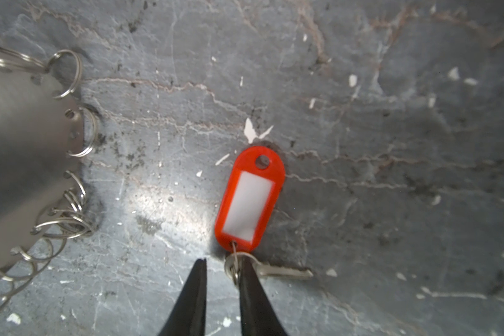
Which lateral side of the fingertips, as seen in the photo, is the small metal key at (282, 273) on? -> Right.
For reaching the small metal key at (282, 273), does the red tag at (249, 198) go up or down in the picture? -> Down.
As pictured, is the red tag at (249, 198) to the right or the left of the gripper fingers? -> Right.
